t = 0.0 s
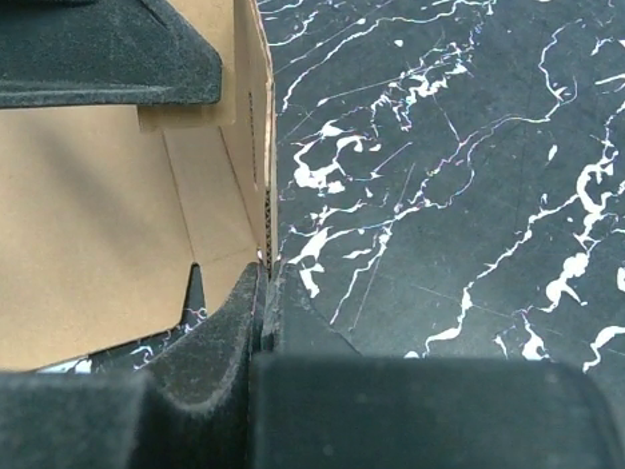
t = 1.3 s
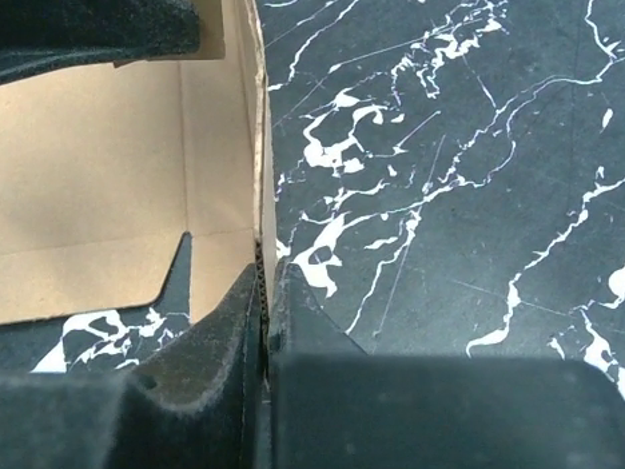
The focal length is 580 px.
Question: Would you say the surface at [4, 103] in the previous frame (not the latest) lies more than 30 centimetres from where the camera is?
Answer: no

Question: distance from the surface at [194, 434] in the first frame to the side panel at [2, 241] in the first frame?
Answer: about 24.7 centimetres

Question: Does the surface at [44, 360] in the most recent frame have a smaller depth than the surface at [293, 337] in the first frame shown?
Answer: no

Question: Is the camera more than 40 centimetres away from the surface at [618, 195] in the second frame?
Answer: no

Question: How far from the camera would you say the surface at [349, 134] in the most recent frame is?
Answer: about 23.9 centimetres

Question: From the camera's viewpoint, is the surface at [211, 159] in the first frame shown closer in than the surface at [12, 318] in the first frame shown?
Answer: no

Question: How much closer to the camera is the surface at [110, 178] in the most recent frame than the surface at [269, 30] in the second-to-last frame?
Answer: 9.4 centimetres

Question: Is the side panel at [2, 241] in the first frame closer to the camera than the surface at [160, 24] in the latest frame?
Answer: no

